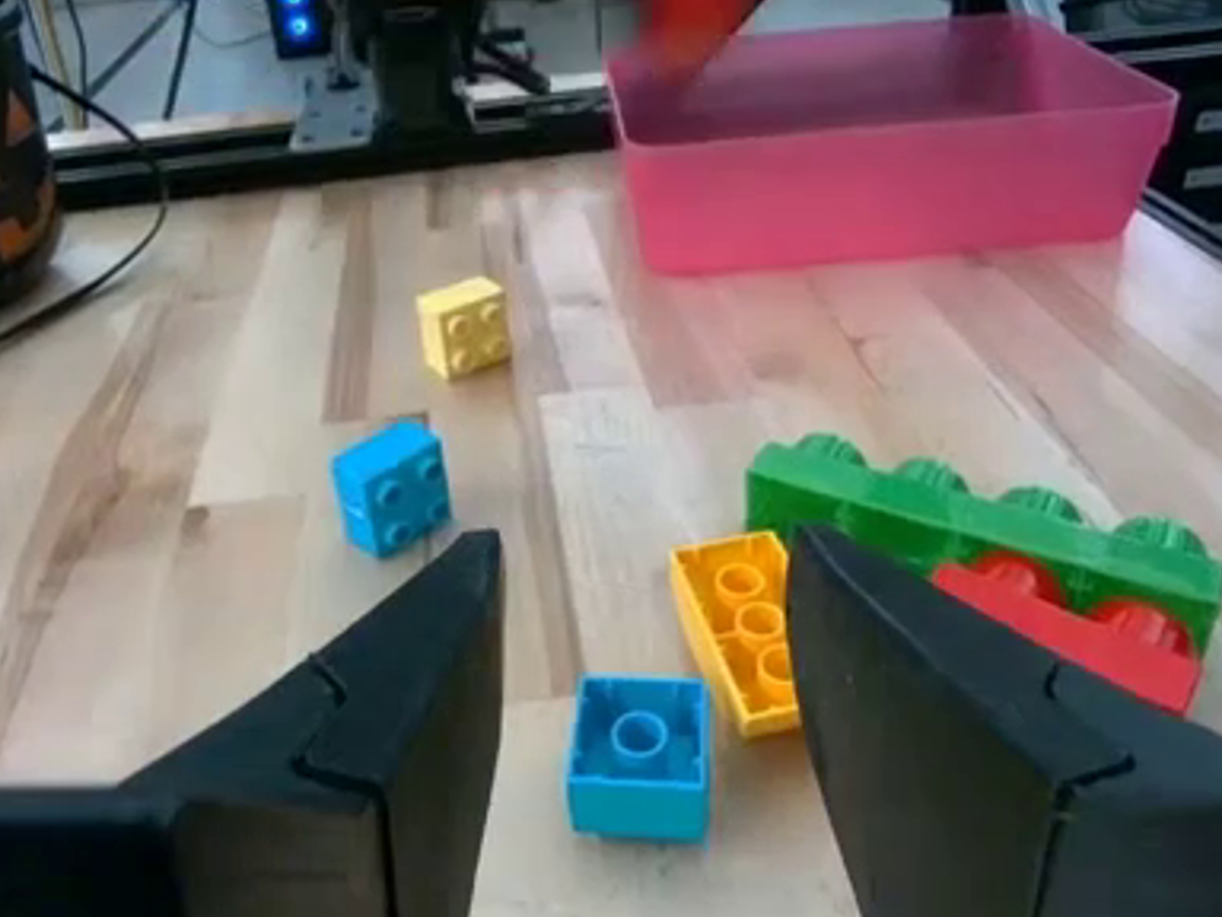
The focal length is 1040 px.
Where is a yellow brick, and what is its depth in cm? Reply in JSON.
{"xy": [463, 313], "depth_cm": 42.0}
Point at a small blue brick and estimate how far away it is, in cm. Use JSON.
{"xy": [638, 765], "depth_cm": 23.2}
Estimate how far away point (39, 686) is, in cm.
29.7
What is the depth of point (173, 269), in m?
0.542
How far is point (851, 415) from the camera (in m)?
0.382
